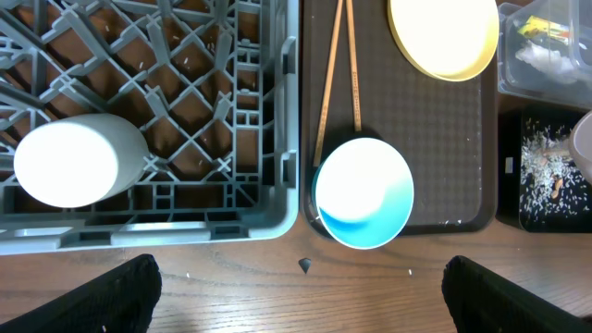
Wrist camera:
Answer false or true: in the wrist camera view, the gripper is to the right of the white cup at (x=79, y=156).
true
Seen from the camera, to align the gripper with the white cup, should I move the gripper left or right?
left
